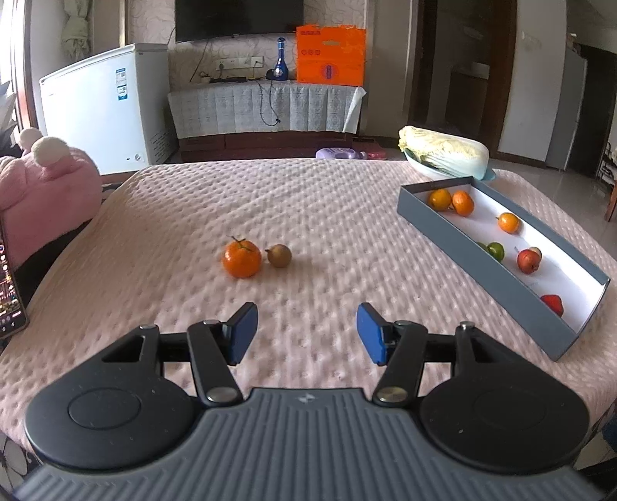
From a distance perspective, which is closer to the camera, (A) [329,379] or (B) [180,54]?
(A) [329,379]

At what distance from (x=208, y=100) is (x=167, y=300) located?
5.461 ft

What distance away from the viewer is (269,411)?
0.171 feet

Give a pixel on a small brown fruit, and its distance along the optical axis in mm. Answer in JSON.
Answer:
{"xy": [279, 255], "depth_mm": 294}

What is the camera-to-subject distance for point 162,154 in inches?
66.97

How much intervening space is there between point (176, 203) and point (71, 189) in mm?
170

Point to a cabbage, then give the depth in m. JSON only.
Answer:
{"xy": [443, 152], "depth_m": 0.500}

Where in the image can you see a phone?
(9, 289)

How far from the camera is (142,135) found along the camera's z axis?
55.96 inches

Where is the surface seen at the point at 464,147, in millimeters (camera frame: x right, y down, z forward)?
(303, -183, 478)

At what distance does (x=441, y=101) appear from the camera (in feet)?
9.918

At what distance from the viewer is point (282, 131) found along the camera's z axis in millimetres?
1699

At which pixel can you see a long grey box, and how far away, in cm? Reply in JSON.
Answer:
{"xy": [462, 246], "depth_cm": 29.6}

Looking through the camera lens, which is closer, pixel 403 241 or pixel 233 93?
pixel 403 241

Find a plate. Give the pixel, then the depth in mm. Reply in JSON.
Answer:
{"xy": [423, 168], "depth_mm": 485}

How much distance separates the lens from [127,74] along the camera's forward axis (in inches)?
46.35

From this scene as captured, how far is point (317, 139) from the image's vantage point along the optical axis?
5.737ft

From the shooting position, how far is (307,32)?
4.352ft

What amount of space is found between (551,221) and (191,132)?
74.09 inches

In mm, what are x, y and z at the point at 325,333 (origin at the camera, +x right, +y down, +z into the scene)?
(15, 78, 236)

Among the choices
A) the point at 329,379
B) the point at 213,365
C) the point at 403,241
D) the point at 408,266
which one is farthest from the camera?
the point at 403,241

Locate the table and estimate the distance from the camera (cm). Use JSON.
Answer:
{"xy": [308, 200], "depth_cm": 42.4}

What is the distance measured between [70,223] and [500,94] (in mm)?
2985
